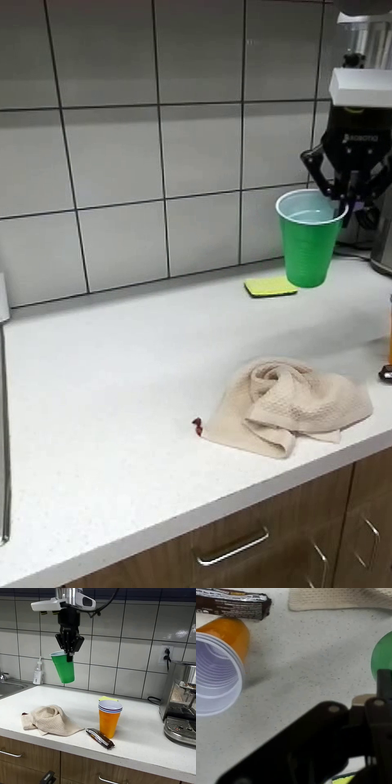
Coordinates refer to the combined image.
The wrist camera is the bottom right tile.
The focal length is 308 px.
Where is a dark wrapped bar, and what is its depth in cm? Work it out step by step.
Pixel: (219, 602)
Opposite edges: (216, 615), (219, 588)
Span in the image = sqrt((219 - 216)**2 + (615 - 588)**2) = 27 px
True span ~ 3.7 cm
Depth = focal length * true span / span in the image = 308 * 3.7 / 27 = 42.2 cm
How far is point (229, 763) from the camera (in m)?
0.532
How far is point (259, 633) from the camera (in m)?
0.437
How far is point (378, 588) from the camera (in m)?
0.376
